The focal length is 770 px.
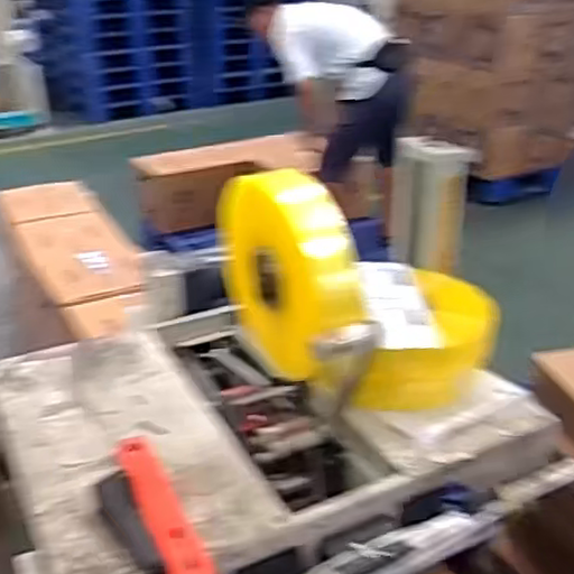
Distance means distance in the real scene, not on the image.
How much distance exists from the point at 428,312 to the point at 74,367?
559 mm

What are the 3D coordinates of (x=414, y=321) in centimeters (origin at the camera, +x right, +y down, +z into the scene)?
(19.3, 5.2, 115.2)

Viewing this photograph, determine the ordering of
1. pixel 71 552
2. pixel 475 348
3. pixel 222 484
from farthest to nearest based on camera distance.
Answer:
pixel 475 348 > pixel 222 484 > pixel 71 552

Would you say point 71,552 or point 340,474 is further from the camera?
point 340,474

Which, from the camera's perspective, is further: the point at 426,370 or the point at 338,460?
the point at 426,370

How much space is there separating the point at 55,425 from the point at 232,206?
15.71 inches

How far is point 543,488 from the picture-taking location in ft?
3.37

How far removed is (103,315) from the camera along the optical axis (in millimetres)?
1664

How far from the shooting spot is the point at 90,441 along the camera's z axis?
1.06 m

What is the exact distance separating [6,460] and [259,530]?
1.248 ft

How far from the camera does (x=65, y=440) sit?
105.9 centimetres

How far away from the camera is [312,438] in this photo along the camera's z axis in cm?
108.6

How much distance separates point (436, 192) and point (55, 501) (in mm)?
756

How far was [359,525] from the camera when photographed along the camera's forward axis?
3.118 ft

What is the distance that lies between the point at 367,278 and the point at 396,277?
0.211ft

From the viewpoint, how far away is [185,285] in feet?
4.73

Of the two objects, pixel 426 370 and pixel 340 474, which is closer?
pixel 340 474

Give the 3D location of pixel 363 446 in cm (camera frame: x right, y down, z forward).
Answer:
(10.6, 22.0, 105.3)

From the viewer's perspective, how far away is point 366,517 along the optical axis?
3.122 ft

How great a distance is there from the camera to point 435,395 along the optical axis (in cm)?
120.8

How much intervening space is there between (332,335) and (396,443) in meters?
0.27

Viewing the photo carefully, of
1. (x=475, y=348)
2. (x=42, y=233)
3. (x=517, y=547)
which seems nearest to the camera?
(x=475, y=348)

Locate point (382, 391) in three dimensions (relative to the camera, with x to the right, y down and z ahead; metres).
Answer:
(0.160, 0.174, 1.267)
